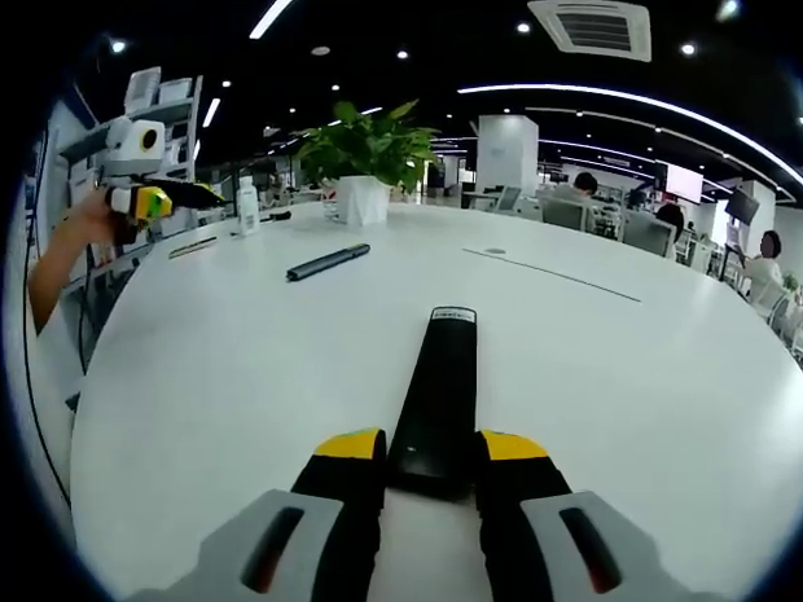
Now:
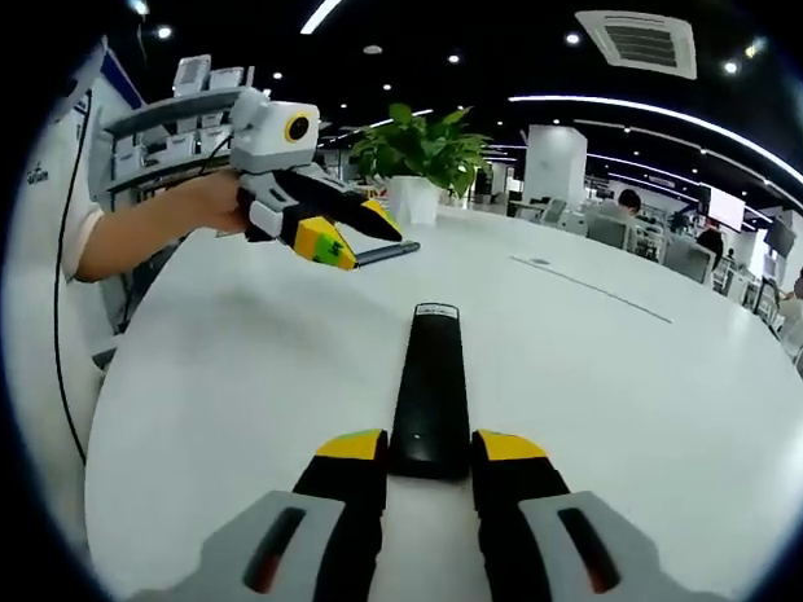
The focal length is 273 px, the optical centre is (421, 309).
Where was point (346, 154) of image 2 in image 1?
[297, 159]
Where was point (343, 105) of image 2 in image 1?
[292, 109]
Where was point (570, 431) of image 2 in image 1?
[550, 438]
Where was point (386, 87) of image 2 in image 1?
[335, 88]
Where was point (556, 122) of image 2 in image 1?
[506, 111]
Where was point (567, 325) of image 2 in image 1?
[533, 317]
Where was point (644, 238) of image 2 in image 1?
[602, 218]
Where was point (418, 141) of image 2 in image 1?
[364, 139]
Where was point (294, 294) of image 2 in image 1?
[243, 314]
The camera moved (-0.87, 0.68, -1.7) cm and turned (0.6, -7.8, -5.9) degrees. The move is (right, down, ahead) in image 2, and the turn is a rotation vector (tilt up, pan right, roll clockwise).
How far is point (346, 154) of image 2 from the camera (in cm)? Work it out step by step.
In image 1: (297, 159)
Lens distortion: too large to triangulate
Depth by eye ≈ 516.8 cm
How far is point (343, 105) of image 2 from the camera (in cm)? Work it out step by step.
In image 1: (292, 109)
Lens distortion: too large to triangulate
Depth by eye ≈ 417.0 cm
